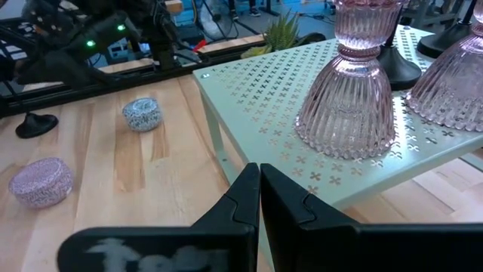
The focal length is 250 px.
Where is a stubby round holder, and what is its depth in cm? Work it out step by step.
Location: (141, 112)
Edges: (127, 121), (159, 108)
Size in pixels = √((159 - 127)² + (121 - 108)²) = 35 px
Physical size ≈ 5.8 cm
Depth = focal length · physical size / size in pixels = 250 · 5.8 / 35 = 41.4 cm
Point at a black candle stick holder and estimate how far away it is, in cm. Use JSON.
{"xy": [433, 44], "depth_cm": 29.0}
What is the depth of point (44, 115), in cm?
48.4
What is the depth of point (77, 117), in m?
0.49
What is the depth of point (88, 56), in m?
0.40
